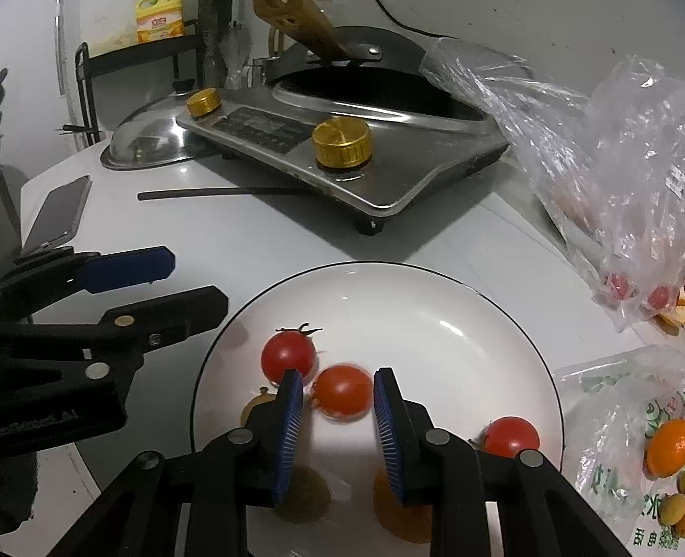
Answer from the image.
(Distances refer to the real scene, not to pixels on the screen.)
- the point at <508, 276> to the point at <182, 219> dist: 0.298 meters.
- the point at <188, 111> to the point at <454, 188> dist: 0.342 meters.
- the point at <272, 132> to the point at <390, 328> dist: 0.190 meters.
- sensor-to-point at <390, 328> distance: 0.181 meters.
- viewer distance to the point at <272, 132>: 0.246 meters.
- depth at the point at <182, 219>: 0.264 meters.
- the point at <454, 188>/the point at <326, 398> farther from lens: The point at <454, 188>.
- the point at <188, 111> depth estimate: 0.316 meters.
